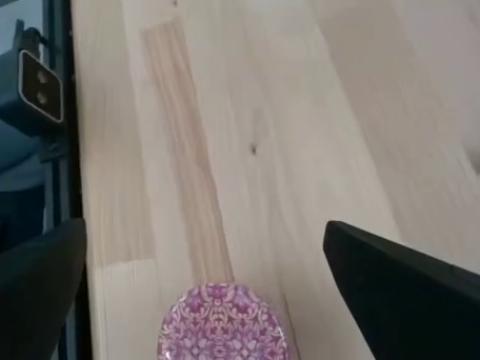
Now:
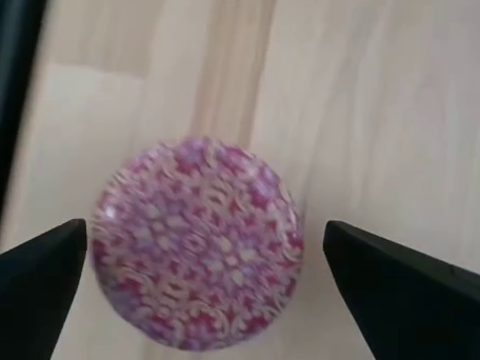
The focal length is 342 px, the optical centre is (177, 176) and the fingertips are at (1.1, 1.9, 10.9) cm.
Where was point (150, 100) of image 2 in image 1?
[163, 268]
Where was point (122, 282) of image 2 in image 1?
out of view
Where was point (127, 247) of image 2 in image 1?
out of view
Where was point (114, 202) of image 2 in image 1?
[165, 347]
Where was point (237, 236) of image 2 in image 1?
[240, 335]
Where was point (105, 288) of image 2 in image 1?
out of view
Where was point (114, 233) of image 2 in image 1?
out of view
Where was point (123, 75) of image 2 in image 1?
[141, 258]
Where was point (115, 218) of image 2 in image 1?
[170, 357]
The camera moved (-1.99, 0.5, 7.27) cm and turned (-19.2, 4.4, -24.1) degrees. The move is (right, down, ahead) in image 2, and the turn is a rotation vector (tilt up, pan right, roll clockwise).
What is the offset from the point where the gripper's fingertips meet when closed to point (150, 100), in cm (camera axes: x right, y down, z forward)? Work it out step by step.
Match in image 1: (163, 268)
Lens distortion: small
With the camera's turn undone = (163, 268) rotated by (19.2, -4.4, 24.1) degrees = (126, 136)
Shift in y = 136 - 100 = 36 px
Pixels from centre = 136 - 176 = -40 px
Depth = (focal length · move down - pixels from centre · move ahead) / shift = (342 · 0.5 - (-40) · 7.27) / 36 = (171 - (-290.8)) / 36 = 461.8 / 36 = 12.8 cm
Right of the camera = (x - centre x) · depth / focal length = (150 - 177) · 12.8 / 342 = -1.0 cm
Down from the camera = (y - centre y) · depth / focal length = (100 - 176) · 12.8 / 342 = -2.8 cm
From the fingertips = (right, down, depth) - fingertips = (-1.0, -2.8, 12.8) - (1.1, 1.9, 10.9) = (-2.1, -4.7, 1.9) cm
Between the fingers? no
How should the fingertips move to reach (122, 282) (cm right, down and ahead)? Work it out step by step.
Match in image 1: out of view, so can't triangulate
Estimated depth ≈ 9.0 cm
Right of the camera = (x - centre x) · depth / focal length = (122 - 177) · 9.0 / 342 = -1.4 cm
Down from the camera = (y - centre y) · depth / focal length = (282 - 176) · 9.0 / 342 = 2.8 cm
From the fingertips = (right, down, depth) - fingertips = (-1.4, 2.8, 9.0) - (1.1, 1.9, 10.9) = (-2.5, 0.9, -1.9) cm
Between the fingers? maybe
